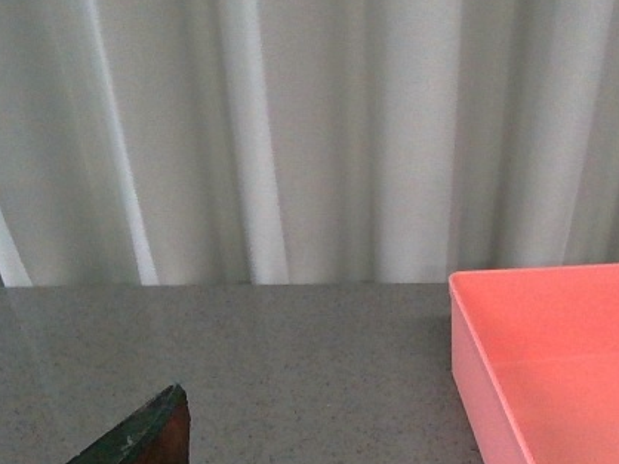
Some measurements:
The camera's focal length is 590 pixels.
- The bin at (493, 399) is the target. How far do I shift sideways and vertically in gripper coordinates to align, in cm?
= 7.4 to the right, 21.1 down
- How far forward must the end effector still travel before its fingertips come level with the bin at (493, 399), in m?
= 0.235
